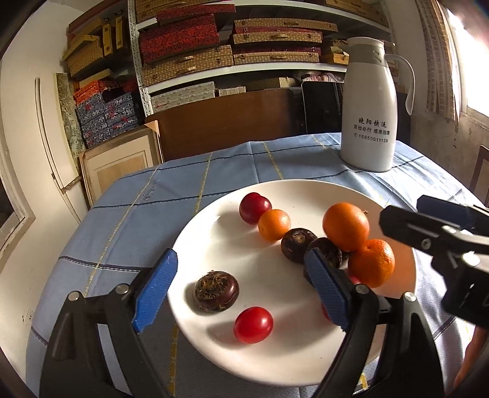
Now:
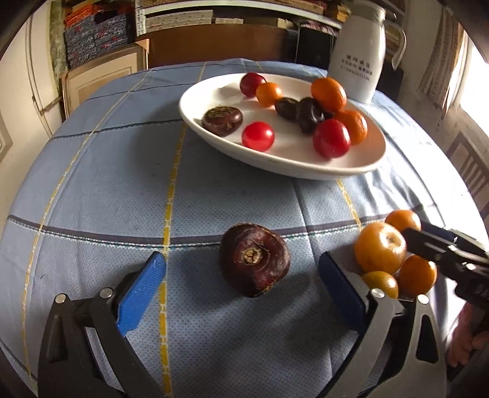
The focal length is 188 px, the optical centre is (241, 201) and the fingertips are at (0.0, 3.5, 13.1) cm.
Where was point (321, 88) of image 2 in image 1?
[335, 223]
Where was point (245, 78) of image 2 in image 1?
[246, 200]
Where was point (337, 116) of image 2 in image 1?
[358, 257]
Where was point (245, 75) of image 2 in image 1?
[246, 194]
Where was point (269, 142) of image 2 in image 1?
[265, 333]
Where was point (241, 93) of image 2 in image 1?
[242, 221]
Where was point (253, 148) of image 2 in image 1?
[247, 345]
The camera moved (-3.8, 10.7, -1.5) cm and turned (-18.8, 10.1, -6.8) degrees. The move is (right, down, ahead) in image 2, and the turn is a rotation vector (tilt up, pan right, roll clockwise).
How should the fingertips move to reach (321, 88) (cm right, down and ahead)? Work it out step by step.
Match in image 1: (335, 223)
Lens distortion: too large to triangulate
Depth ≈ 16.8 cm
Right of the camera ≈ 8.9 cm
Down from the camera ≈ -12.5 cm
From the fingertips = (right, down, depth) - fingertips = (8.9, -12.5, 16.8) - (0.0, 3.5, 13.1) = (8.9, -16.0, 3.7) cm
If I closed now, would that point be between the fingertips? no
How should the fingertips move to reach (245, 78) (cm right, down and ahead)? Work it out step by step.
Match in image 1: (246, 200)
Lens distortion: too large to triangulate
Depth ≈ 23.3 cm
Right of the camera ≈ 0.6 cm
Down from the camera ≈ -18.0 cm
From the fingertips = (right, down, depth) - fingertips = (0.6, -18.0, 23.3) - (0.0, 3.5, 13.1) = (0.6, -21.5, 10.2) cm
If I closed now, would that point be between the fingertips? no
